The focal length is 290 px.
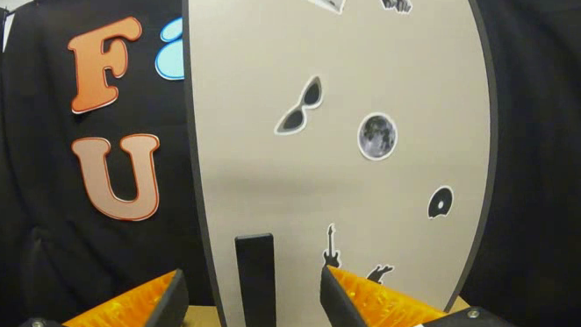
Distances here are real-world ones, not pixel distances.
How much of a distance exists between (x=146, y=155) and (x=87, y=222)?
32.7cm

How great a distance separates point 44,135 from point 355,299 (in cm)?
94.4

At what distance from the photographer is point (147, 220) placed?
71.9cm

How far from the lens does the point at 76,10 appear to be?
23.35 inches

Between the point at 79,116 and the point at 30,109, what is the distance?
0.221 m

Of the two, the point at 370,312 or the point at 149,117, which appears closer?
the point at 370,312

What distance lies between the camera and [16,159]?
24.38 inches

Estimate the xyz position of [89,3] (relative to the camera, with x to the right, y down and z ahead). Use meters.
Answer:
(-0.610, -0.579, 0.596)

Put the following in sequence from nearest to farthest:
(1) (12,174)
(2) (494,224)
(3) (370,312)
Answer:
1. (3) (370,312)
2. (1) (12,174)
3. (2) (494,224)

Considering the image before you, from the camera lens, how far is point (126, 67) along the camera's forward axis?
0.647 meters

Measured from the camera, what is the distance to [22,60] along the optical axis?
57.7cm

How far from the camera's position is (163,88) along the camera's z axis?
2.194 ft

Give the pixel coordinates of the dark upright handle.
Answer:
[255,284]

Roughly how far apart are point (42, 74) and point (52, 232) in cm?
59.4

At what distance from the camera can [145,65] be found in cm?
65.4

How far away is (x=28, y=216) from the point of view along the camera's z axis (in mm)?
635

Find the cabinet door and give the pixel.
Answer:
[337, 161]

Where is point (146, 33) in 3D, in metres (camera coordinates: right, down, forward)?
(-0.385, -0.411, 0.640)
